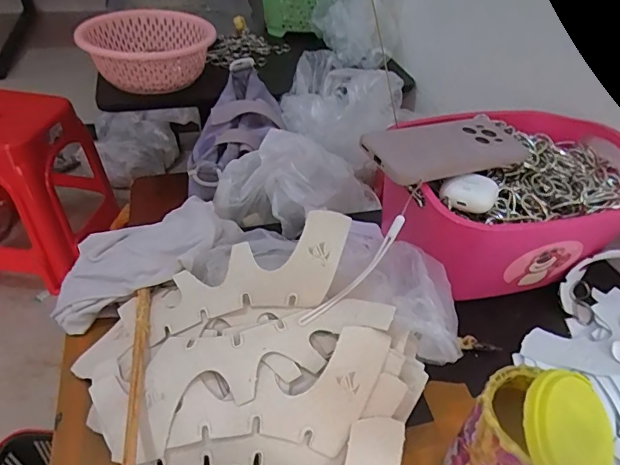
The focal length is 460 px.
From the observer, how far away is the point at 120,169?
5.755 ft

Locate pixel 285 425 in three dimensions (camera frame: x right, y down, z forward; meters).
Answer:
(-0.018, 0.142, 0.341)

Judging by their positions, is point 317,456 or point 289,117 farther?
point 289,117

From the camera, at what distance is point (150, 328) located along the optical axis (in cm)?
39.9

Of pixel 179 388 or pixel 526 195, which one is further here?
pixel 526 195

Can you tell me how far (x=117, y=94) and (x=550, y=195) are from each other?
662 millimetres

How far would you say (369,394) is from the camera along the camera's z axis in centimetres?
34.5

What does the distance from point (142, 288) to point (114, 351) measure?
0.196 feet

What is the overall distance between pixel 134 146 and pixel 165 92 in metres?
1.068

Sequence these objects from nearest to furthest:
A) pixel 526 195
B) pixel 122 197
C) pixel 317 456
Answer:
pixel 317 456
pixel 526 195
pixel 122 197

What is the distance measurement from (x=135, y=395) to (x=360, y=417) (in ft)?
0.551

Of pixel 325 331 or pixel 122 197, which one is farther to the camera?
pixel 122 197

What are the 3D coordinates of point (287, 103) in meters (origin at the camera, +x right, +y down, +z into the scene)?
(-0.039, -0.225, 0.811)

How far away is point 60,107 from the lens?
1205 millimetres

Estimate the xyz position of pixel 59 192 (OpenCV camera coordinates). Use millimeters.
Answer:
(-895, -145, 1655)

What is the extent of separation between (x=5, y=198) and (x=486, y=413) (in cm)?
165.0

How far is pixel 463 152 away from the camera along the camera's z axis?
17.60 inches

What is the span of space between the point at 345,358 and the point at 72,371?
24.0cm

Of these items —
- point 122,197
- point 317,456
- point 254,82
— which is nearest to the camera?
point 317,456

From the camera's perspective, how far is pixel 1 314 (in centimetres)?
137.2

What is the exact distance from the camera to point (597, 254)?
1.607 ft

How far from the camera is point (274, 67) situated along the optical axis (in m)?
0.950

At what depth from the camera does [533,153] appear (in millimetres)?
496
